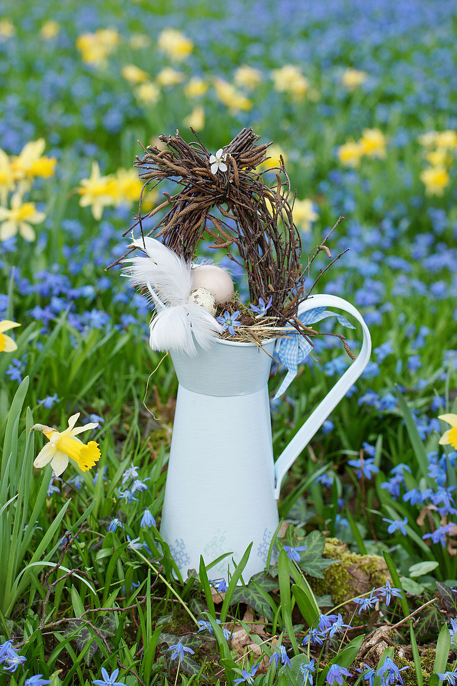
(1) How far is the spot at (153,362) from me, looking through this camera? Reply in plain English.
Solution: I'd say 135.1 cm.
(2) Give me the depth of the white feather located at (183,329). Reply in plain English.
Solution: Close to 88.0 cm.
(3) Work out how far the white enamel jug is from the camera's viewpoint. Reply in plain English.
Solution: Looks like 97.4 cm.
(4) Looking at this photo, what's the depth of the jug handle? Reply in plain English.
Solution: Looks like 99.0 cm.
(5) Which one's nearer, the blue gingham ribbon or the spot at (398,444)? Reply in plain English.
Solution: It's the blue gingham ribbon.
